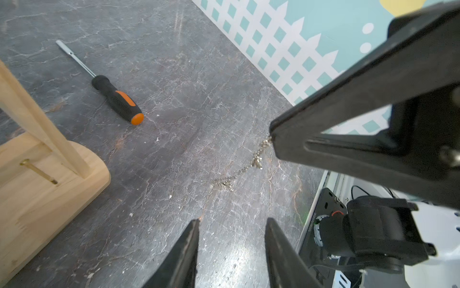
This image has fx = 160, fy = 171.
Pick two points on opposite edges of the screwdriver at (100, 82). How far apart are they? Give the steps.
True span ≈ 21.1 cm
Edges: (56, 41), (141, 122)
Span in pixels = √((141 - 56)² + (122 - 41)²) = 117 px
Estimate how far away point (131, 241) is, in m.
0.21
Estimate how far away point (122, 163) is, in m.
0.24
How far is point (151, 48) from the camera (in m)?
0.37
